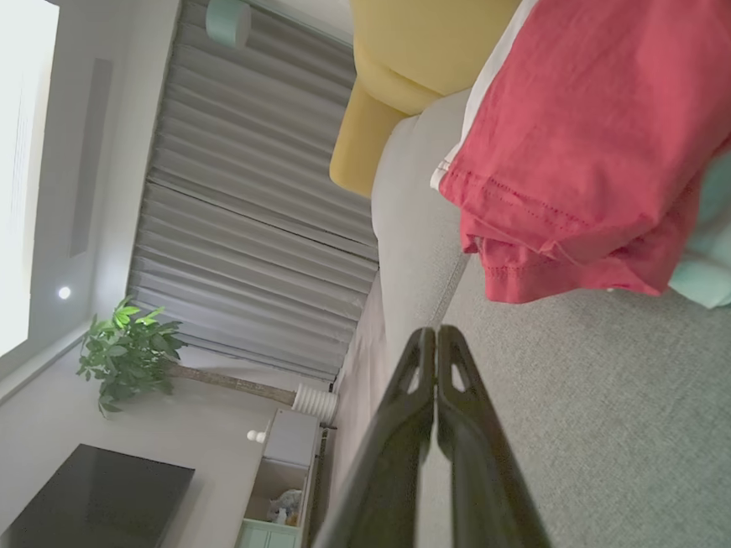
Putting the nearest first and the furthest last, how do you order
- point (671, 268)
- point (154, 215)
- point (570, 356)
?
point (671, 268)
point (570, 356)
point (154, 215)

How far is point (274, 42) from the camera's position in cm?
339.1

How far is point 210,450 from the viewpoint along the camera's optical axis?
3.065 meters

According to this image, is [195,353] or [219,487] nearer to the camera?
[219,487]

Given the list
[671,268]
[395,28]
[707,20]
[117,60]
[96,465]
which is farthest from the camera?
[117,60]

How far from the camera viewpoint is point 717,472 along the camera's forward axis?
0.110 metres

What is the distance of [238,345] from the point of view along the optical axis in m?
4.156

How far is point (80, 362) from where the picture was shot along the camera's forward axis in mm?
3271

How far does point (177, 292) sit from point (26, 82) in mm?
1875

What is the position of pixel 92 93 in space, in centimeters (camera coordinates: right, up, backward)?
(-186.0, 123.6, -321.0)

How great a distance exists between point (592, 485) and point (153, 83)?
3.989 metres

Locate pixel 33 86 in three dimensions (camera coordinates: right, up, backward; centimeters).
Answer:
(-186.5, 106.1, -265.9)

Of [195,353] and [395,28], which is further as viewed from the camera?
[195,353]

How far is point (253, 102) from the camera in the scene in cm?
351.7

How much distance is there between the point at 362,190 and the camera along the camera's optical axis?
2.919 metres

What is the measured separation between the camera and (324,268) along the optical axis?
3907 millimetres

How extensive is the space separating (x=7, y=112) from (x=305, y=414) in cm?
254.5

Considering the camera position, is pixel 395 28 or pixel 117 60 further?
pixel 117 60

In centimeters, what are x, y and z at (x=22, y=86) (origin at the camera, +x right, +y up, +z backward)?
(-190.7, 104.7, -262.7)

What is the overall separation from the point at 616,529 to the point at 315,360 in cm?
415.7

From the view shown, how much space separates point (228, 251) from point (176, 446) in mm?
1656

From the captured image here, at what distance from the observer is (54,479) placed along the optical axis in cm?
248.1

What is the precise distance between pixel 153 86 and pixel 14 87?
1014mm
